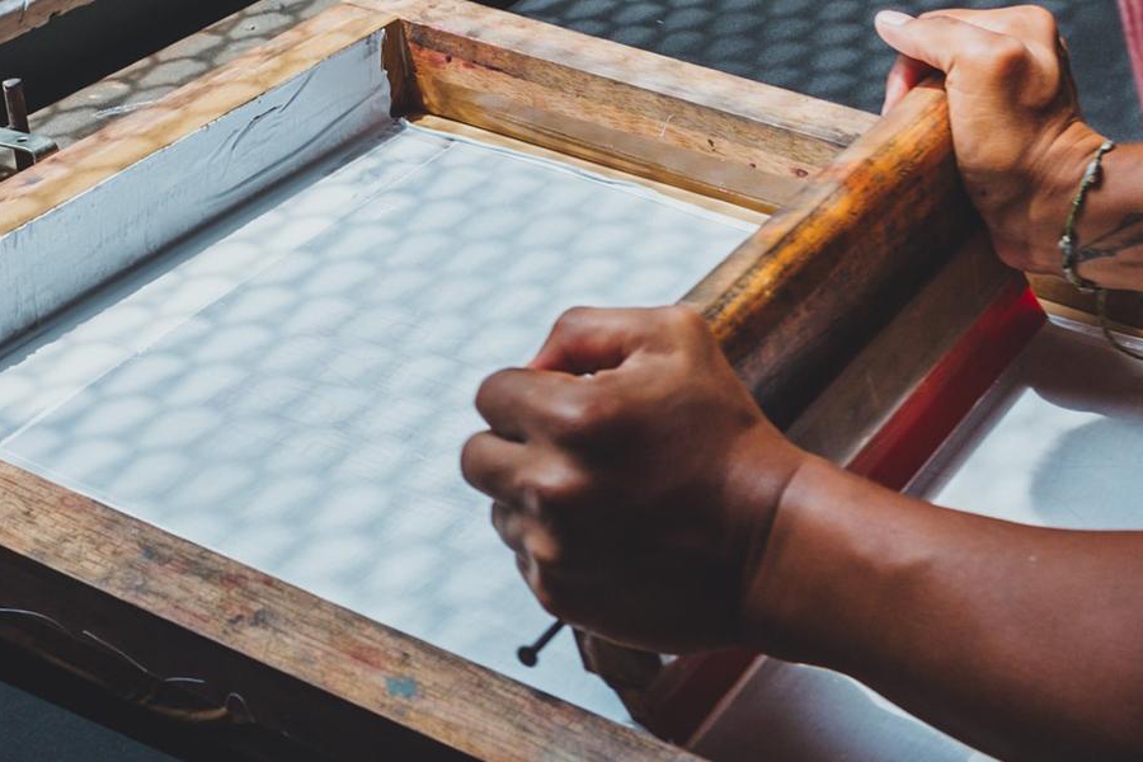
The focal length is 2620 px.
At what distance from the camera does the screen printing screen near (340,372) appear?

Approx. 82.0 cm.

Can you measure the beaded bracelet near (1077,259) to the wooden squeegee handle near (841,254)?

Approx. 8.4 cm.

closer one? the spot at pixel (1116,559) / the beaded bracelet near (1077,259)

The spot at pixel (1116,559).

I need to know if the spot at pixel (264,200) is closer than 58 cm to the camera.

No.

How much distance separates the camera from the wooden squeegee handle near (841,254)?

Approx. 76.8 cm.

